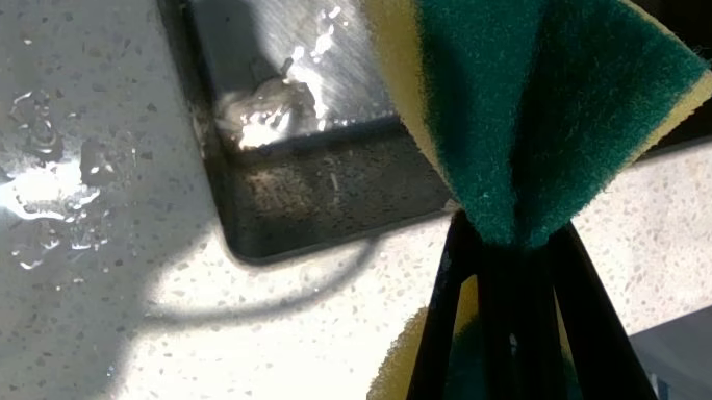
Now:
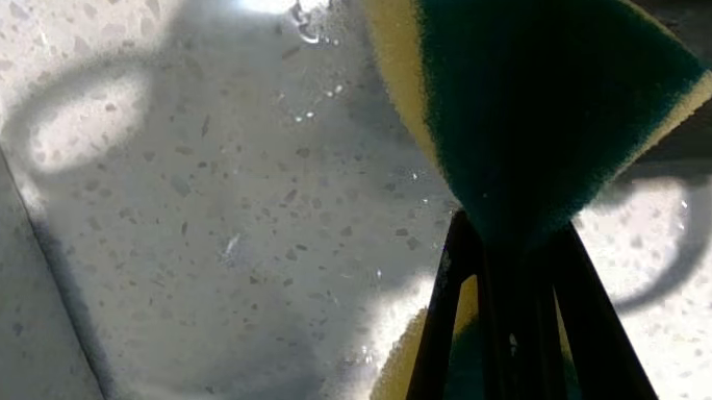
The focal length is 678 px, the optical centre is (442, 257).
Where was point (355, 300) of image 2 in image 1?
[97, 386]
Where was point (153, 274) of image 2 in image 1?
out of view
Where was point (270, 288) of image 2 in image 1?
[28, 391]
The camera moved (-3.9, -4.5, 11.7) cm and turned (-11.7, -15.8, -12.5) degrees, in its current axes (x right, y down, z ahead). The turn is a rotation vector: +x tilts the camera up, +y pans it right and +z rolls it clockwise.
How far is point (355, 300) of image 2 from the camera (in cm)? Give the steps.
In image 1: (97, 386)
Lens distortion: small
With the camera's turn undone = (97, 386) rotated by (11.7, 15.8, 12.5) degrees = (306, 190)
Disparity in y = 190 − 300 = -110 px
Pixels from centre = 190 − 257 = -67 px
Depth = (focal length × move down − pixels from centre × move ahead) ÷ disparity = (678 × (-4.5) − (-67) × 11.7) ÷ (-110) = (-3051 − (-783.9)) ÷ (-110) = -2267.1 ÷ (-110) = 20.6 cm
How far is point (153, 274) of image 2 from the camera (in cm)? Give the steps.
In image 1: out of view, so can't triangulate
Depth ≈ 20.4 cm
